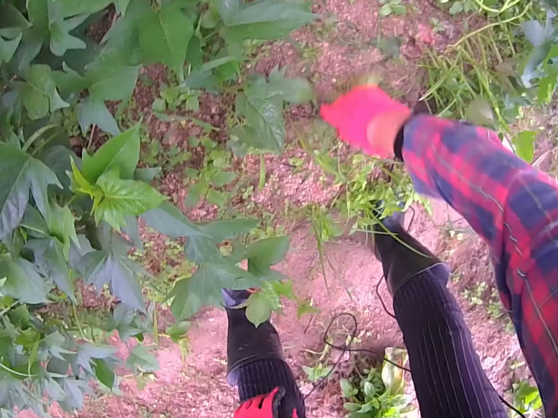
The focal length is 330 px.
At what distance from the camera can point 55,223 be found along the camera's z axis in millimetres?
297

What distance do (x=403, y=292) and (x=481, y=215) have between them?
37.3cm

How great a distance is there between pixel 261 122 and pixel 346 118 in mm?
126

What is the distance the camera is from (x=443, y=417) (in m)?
0.35

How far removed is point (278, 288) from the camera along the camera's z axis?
21.46 inches

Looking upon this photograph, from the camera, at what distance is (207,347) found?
91.8 centimetres

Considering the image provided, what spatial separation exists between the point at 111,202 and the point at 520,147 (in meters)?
0.61

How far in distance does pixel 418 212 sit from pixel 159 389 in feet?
3.27

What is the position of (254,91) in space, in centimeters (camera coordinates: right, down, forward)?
(-3.2, -14.4, 38.4)

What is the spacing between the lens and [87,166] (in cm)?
27.1

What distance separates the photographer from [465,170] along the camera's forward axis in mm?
262

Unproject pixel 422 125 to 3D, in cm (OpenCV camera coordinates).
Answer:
(15.2, -9.4, 32.3)

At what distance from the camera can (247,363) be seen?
619 mm

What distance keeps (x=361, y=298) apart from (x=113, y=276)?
2.299 ft

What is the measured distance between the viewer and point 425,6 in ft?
1.59

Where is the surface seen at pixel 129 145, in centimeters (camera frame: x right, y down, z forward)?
(-14.5, -6.2, 28.9)

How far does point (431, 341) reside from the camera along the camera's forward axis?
41.2 centimetres

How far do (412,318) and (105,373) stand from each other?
0.72m
